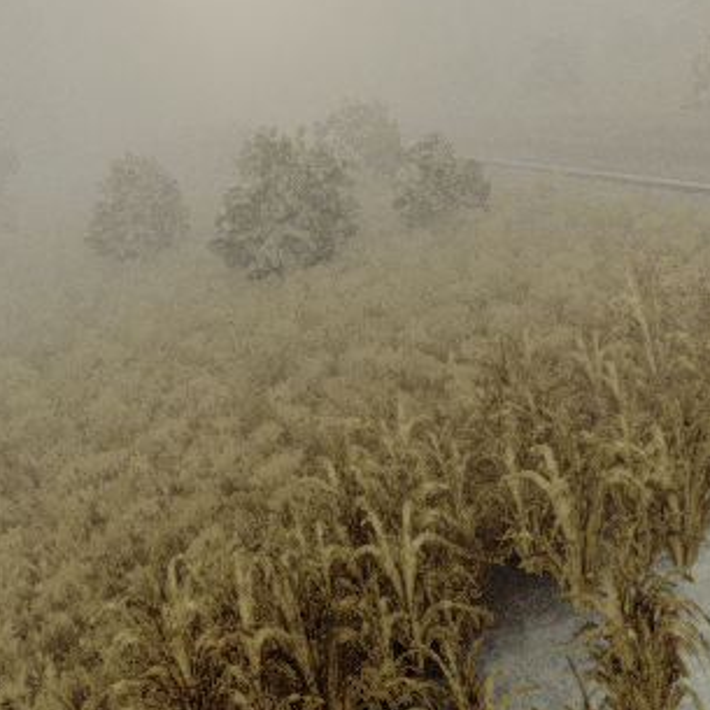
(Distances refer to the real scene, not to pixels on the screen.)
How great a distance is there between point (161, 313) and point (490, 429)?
1091 cm

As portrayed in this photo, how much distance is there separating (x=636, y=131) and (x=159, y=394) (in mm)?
20022

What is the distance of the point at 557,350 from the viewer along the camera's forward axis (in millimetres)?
11500

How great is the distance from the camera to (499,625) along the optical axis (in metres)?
7.42

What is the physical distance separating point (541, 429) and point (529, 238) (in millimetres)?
10160

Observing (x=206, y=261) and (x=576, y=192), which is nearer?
(x=576, y=192)

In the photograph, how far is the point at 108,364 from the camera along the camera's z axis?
1493 cm

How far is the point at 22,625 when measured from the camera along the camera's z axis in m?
8.20

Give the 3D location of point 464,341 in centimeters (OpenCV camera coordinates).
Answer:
(161, -30, 1195)

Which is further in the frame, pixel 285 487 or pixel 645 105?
pixel 645 105

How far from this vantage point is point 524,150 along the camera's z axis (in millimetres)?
27965

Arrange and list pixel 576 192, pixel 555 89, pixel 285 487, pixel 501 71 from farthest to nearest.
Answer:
pixel 501 71 → pixel 555 89 → pixel 576 192 → pixel 285 487

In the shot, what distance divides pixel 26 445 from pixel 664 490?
9929 millimetres

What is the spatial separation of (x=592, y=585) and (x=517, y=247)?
10826 millimetres

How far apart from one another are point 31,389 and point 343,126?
17.5 m

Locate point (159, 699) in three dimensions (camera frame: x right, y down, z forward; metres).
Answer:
(-1.66, 2.78, 6.53)

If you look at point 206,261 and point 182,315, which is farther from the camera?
point 206,261

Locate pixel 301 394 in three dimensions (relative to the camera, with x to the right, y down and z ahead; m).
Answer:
(-0.92, 0.56, 12.25)

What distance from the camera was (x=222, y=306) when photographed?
17.5m

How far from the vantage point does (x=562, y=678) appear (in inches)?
271

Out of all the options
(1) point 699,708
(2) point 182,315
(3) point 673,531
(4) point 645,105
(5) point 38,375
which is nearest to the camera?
(1) point 699,708

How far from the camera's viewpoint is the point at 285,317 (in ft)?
52.9
